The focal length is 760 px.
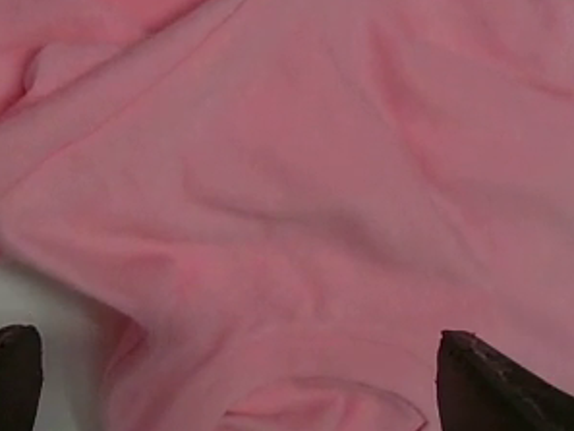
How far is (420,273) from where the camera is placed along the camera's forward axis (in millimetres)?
283

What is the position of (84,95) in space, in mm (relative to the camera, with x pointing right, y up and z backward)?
(-50, 29, -186)

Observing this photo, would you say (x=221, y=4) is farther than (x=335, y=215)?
No

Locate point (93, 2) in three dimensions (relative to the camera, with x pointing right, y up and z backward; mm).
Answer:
(-49, 54, -195)

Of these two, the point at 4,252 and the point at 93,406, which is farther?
the point at 93,406

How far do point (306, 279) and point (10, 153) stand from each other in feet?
0.370

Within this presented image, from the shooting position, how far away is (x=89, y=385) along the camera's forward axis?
0.715 feet

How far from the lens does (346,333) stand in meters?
0.268

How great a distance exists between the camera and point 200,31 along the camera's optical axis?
20.2 centimetres

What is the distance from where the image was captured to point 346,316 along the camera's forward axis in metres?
0.268

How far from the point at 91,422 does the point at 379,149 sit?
0.127 meters

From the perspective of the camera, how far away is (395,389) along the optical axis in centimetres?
28.3

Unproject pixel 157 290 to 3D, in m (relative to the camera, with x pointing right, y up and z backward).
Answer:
(-0.038, -0.022, -0.221)

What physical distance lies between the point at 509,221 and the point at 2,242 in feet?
0.672

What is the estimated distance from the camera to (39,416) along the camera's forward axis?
0.210m

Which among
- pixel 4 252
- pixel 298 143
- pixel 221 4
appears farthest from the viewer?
pixel 298 143

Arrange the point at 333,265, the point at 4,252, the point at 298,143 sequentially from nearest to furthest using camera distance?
the point at 4,252 < the point at 298,143 < the point at 333,265

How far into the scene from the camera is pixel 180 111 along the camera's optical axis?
203 mm

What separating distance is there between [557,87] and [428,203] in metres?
0.088

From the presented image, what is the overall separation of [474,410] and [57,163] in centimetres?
11.5

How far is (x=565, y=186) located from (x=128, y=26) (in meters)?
0.206

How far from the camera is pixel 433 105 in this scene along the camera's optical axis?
0.271 meters
